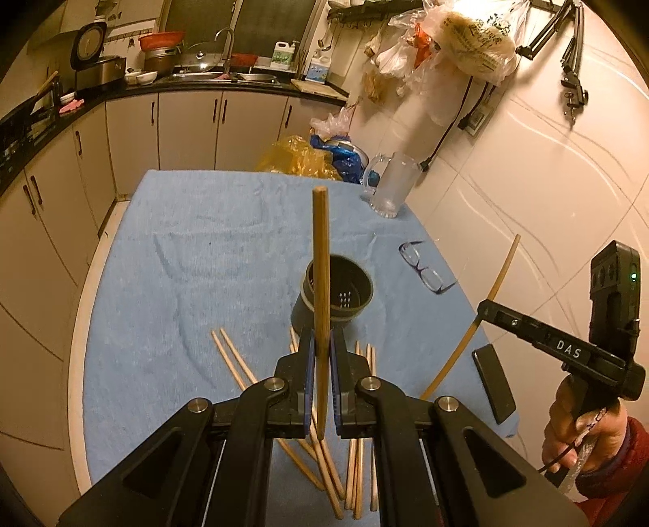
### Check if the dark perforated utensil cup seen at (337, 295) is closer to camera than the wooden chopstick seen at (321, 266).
No

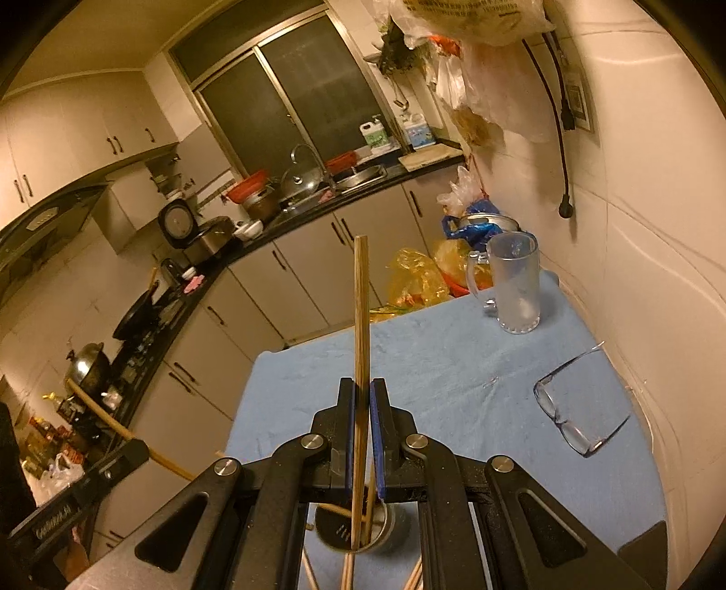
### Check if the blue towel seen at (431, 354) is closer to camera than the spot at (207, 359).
Yes

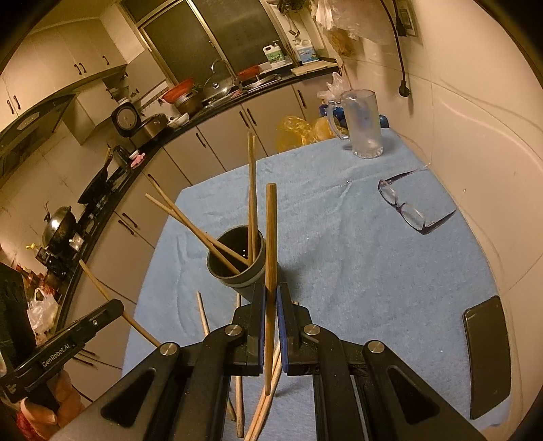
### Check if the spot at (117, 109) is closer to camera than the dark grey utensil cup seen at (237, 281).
No

